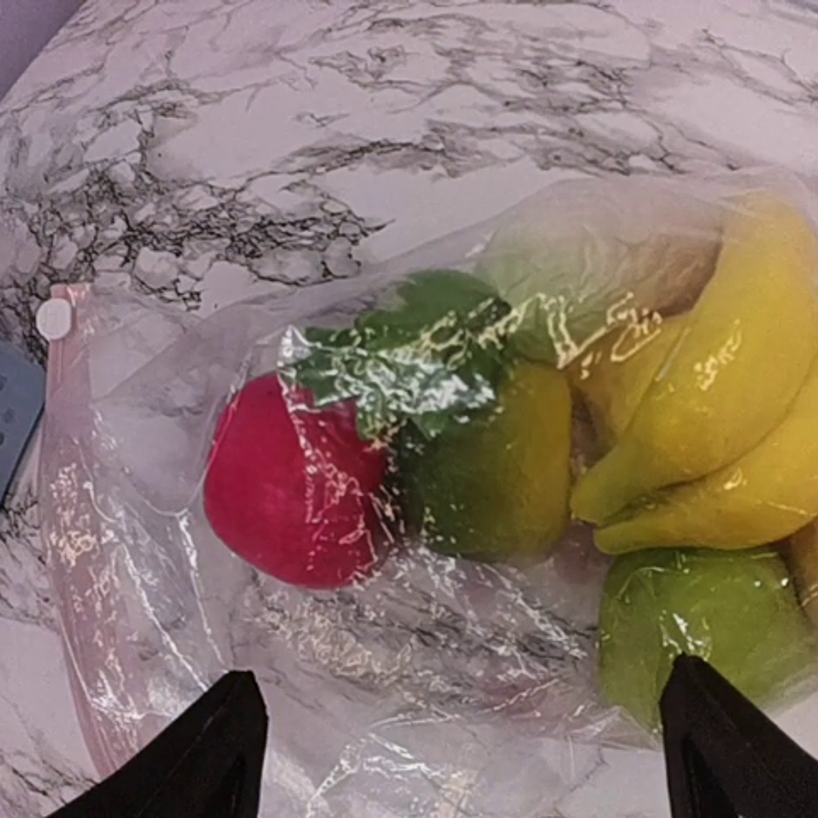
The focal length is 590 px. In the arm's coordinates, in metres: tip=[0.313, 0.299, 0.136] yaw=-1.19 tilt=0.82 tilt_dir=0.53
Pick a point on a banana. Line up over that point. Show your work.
Banana: pixel (731, 375)
Where the gripper would land: (508, 649)
Offset right in the picture ≈ 0.061 m
Offset up in the picture ≈ 0.067 m
Picture right, in the arm's axes = (cos(yaw), sin(yaw)) = (cos(-1.19), sin(-1.19)) = (0.372, -0.928)
Picture up, in the arm's axes = (-sin(yaw), cos(yaw)) = (0.928, 0.372)
Move = offset right × picture right + offset up × picture up = 0.061 × (0.372, -0.928) + 0.067 × (0.928, 0.372) = (0.085, -0.032) m
Target = tip + move = (0.313, 0.299) + (0.085, -0.032) = (0.398, 0.267) m
Length of the move = √(0.085² + (-0.032)²) = 0.091 m
Lined up before moving (within 0.02 m)? 0.091 ≥ 0.02, so no
